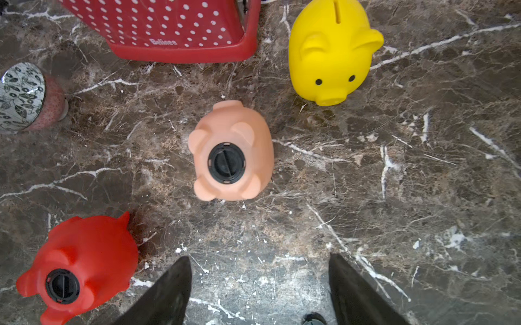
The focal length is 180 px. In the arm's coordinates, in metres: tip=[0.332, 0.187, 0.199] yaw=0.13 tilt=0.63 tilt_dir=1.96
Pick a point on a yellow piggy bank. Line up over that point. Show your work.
Yellow piggy bank: at (335, 42)
Going straight down, the gripper lands at: (282, 215)
Gap right in the picture ≈ 0.063 m
Gap up in the picture ≈ 0.178 m
Picture right, in the arm's axes = (cos(yaw), sin(yaw)) = (cos(0.13), sin(0.13)) = (0.992, 0.130)
Picture up, in the arm's axes = (-sin(yaw), cos(yaw)) = (-0.130, 0.992)
Move = gap right × picture right + gap up × picture up = 0.063 × (0.992, 0.130) + 0.178 × (-0.130, 0.992) = (0.039, 0.185) m
Goal = tip + move = (0.332, 0.187) + (0.039, 0.185) = (0.371, 0.372) m
Length of the move = √(0.039² + 0.185²) = 0.189 m
Lined up to begin with (within 0.02 m)? 0.189 ≥ 0.02, so no
